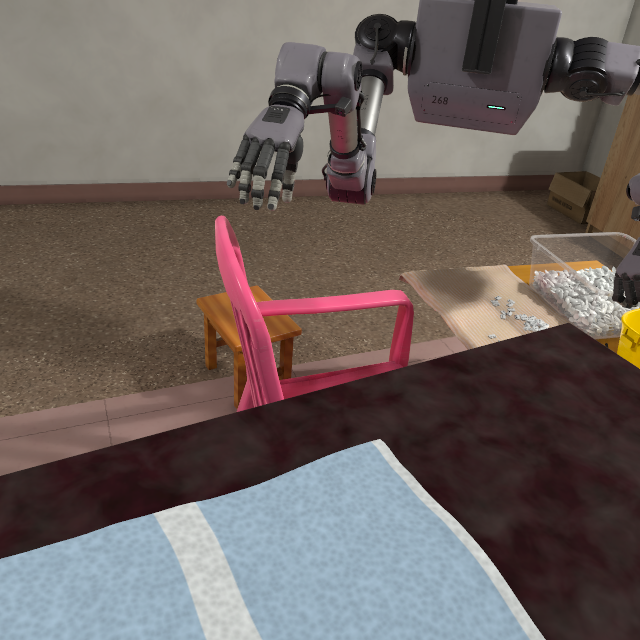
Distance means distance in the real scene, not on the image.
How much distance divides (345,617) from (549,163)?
387.3 centimetres

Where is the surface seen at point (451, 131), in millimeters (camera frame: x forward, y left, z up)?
(3500, -771, 1105)

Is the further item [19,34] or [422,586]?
[19,34]

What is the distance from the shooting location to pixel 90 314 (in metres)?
2.242

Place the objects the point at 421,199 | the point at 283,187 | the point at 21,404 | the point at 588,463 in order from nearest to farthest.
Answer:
1. the point at 588,463
2. the point at 283,187
3. the point at 21,404
4. the point at 421,199

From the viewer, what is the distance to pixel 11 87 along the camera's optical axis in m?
2.786

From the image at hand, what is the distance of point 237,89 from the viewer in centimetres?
305.8

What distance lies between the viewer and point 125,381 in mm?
1924

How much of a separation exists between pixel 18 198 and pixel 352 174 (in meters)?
2.525

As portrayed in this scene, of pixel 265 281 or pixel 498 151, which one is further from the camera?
pixel 498 151

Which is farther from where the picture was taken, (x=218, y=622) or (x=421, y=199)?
(x=421, y=199)

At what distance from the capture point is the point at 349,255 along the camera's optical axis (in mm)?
2839

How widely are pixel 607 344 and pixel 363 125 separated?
72.5 centimetres

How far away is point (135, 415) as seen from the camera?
1793 millimetres

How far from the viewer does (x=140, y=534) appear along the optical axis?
0.452m

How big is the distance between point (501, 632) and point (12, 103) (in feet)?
10.293

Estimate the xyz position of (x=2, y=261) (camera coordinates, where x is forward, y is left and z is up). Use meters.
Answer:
(2.539, 1.350, 0.249)

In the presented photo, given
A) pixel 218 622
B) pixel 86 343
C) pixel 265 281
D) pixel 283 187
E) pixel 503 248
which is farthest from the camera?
pixel 503 248

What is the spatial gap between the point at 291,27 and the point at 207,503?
9.716 ft

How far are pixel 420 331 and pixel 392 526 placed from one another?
186.9 cm

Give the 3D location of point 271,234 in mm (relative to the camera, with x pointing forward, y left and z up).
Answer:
(2977, 242, 426)

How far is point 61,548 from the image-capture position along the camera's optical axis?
436 millimetres

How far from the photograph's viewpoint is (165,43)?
9.381ft
